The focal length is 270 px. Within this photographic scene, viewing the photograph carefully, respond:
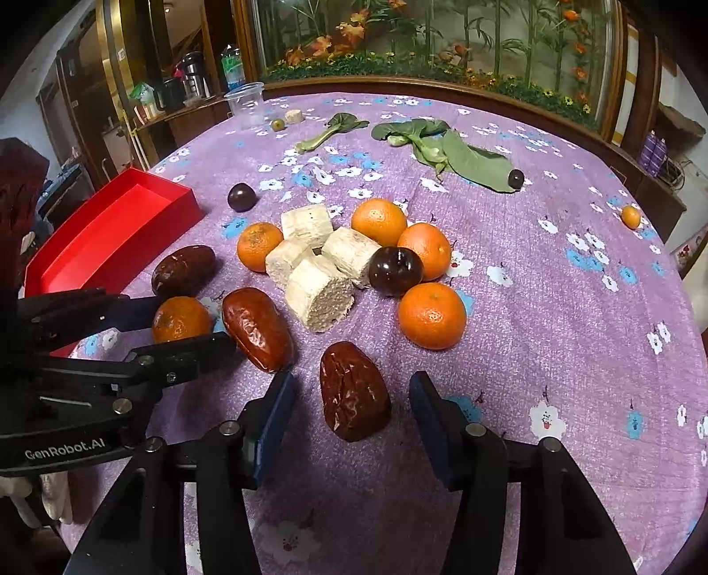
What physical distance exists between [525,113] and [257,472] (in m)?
1.369

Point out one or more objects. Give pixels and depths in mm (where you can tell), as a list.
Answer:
- wrinkled date [353, 392]: 102 mm
- tray [111, 230]
- tangerine [180, 320]: 122 mm

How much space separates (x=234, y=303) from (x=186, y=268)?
60mm

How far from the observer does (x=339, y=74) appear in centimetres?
94.2

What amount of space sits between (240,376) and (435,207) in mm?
188

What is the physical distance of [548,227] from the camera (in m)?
0.196

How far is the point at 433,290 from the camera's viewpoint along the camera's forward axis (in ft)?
0.416

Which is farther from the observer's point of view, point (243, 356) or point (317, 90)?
point (317, 90)

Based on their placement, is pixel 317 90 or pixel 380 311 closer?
pixel 380 311

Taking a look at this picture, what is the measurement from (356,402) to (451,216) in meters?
0.164

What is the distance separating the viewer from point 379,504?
0.304ft

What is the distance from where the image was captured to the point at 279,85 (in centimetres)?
100.2

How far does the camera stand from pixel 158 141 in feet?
4.614

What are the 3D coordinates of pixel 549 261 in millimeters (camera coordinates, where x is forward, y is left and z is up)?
(170, -158, 35)

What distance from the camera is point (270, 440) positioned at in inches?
3.12

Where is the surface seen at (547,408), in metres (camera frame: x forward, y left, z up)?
(0.109, -0.106, -0.055)

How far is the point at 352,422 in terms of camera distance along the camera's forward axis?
9.6cm
